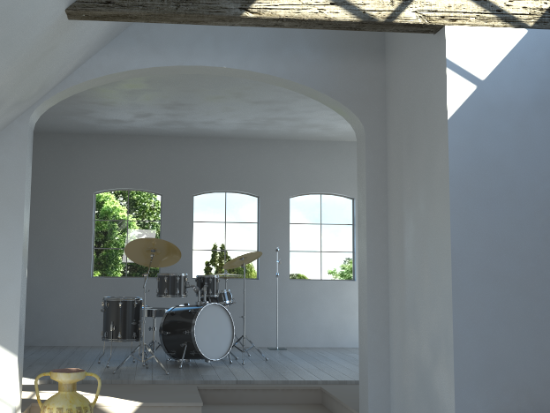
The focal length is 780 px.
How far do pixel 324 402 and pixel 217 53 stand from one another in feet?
11.3

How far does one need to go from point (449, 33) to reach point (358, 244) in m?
1.97

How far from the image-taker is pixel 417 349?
5404 mm

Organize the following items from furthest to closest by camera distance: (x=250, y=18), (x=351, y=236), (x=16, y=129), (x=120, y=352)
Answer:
(x=351, y=236)
(x=120, y=352)
(x=16, y=129)
(x=250, y=18)

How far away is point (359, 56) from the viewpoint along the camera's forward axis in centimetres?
617

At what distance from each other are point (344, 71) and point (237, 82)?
1.98m

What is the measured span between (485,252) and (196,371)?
416 centimetres

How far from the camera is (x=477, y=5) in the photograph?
4995mm

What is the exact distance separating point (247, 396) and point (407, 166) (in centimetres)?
299

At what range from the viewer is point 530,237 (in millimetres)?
4903

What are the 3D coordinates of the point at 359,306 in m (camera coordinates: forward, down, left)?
(6.23, 0.78, -0.66)

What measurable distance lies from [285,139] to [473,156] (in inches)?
258

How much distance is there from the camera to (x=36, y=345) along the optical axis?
10546 millimetres

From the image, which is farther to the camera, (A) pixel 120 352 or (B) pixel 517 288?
(A) pixel 120 352

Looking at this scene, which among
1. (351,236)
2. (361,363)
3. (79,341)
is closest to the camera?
(361,363)

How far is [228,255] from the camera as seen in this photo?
36.6 ft

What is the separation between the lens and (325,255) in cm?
1137

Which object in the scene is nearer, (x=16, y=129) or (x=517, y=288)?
(x=517, y=288)

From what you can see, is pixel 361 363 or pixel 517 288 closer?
pixel 517 288

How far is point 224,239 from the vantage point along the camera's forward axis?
1116 centimetres

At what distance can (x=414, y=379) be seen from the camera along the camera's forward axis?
5.45m

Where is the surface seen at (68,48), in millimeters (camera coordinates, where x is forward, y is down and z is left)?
(5260, -1083, 1419)

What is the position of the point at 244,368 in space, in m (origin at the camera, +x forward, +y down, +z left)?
(8.54, 1.75, 0.34)
